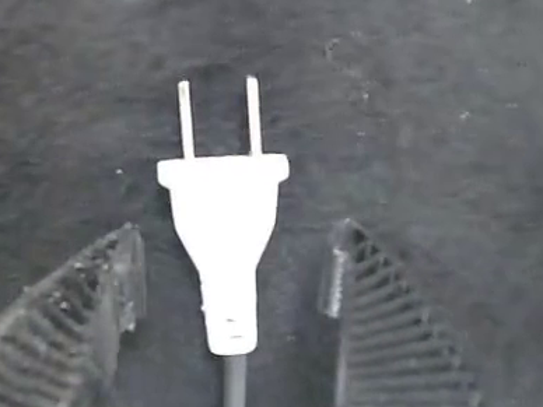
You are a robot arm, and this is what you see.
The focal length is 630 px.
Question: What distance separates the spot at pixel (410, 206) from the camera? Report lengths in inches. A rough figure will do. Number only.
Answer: 5

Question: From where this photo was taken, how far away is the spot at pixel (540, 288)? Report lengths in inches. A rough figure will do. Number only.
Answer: 5

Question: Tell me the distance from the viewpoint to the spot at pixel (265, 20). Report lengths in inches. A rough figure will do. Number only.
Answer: 5

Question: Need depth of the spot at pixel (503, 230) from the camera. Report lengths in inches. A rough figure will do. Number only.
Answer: 5

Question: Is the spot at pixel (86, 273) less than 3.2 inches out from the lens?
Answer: no

